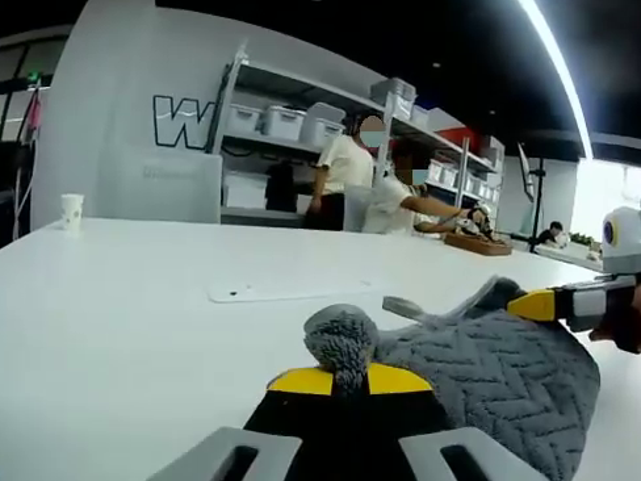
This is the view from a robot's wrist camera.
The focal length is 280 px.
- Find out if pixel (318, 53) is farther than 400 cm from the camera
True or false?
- False.
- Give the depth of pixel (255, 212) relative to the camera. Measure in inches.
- 83.0 in.
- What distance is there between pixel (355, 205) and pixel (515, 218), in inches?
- 161.8 in.
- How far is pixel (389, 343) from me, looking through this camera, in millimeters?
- 174 mm.
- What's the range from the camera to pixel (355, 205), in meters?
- 1.815 m.
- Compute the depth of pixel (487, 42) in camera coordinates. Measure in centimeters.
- 194.0 cm.
